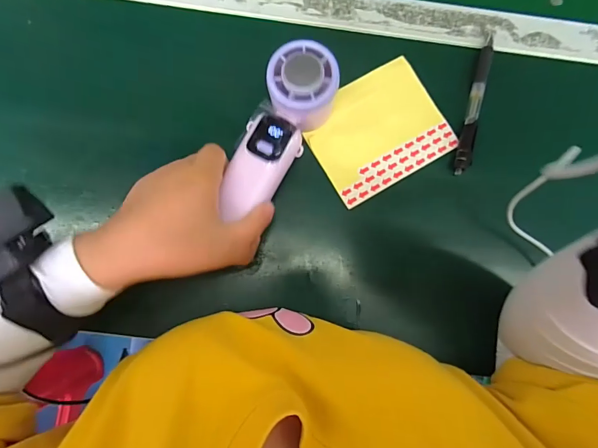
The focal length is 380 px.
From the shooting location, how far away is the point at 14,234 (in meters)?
0.222

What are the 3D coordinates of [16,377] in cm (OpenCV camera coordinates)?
(-18.4, 10.0, 24.6)

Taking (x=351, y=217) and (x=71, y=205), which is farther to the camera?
(x=351, y=217)

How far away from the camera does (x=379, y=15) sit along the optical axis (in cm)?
35.8

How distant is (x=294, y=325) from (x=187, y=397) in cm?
8.3

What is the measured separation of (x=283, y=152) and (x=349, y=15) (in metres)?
0.166

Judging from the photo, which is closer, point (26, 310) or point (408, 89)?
point (26, 310)

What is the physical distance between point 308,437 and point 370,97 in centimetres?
27.8

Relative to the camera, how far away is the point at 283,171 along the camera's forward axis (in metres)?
0.304

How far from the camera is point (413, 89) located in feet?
1.141

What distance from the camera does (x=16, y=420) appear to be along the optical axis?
0.222 m

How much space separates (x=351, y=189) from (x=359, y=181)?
1.0cm

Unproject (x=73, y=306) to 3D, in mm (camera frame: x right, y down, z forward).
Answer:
(-139, 51, 233)

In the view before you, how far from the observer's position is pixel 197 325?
24.7 centimetres

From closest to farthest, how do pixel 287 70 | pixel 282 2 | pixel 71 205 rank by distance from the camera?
pixel 287 70
pixel 71 205
pixel 282 2

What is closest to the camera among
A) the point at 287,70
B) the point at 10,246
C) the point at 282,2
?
the point at 10,246

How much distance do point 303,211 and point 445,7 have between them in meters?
0.268

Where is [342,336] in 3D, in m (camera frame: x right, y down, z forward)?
(0.029, 0.074, 0.248)

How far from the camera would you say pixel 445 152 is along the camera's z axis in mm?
342

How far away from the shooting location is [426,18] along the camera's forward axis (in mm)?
360

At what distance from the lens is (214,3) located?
1.158 feet

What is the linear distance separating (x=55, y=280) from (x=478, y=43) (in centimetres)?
39.7
